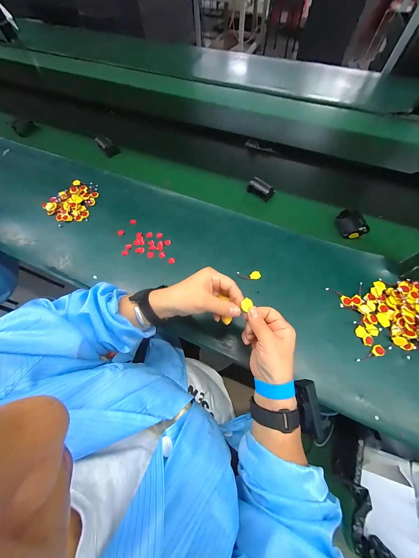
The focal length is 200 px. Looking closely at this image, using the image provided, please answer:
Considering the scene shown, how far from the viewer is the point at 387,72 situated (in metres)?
0.918

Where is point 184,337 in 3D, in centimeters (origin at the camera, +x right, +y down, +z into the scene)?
(-5.4, 12.5, 43.1)

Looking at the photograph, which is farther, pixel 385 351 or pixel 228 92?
pixel 228 92

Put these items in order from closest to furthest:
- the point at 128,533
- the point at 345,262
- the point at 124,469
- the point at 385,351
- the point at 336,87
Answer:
the point at 128,533
the point at 124,469
the point at 385,351
the point at 345,262
the point at 336,87

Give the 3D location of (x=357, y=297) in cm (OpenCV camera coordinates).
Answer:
(32.2, 4.0, 44.0)

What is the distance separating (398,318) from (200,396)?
1.418 ft

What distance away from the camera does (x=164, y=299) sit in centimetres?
31.1

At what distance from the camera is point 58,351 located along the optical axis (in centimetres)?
25.7

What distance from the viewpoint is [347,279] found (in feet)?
1.506

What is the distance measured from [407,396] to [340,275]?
25.4 cm

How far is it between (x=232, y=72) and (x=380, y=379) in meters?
1.600

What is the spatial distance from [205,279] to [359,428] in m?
0.541

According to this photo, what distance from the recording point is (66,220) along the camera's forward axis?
58.2 centimetres

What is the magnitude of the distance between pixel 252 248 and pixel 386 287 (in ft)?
1.001

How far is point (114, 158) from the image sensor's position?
2.314 feet

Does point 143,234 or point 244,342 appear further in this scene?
point 143,234

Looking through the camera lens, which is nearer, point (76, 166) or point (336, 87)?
point (76, 166)

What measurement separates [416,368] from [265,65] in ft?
5.032

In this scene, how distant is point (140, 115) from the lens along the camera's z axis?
851 mm

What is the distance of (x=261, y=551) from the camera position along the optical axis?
20.5 cm

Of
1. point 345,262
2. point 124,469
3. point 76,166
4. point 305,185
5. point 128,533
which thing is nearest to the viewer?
point 128,533

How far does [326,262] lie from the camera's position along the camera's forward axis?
1.569 ft

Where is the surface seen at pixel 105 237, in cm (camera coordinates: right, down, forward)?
(-28.3, -11.3, 55.2)
